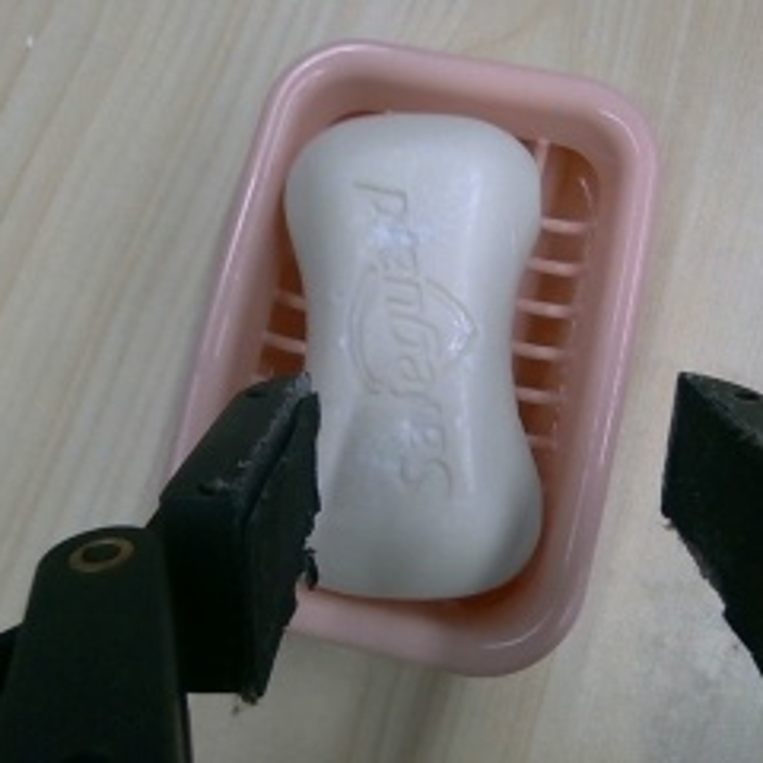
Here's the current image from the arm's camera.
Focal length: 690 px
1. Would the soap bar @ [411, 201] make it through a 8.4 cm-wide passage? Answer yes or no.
Yes.
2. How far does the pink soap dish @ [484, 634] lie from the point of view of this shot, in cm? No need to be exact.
13 cm.
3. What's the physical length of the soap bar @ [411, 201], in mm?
89 mm.
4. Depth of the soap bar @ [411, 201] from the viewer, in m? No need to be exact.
About 0.12 m.
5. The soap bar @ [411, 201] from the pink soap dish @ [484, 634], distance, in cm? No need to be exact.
I get 8 cm.
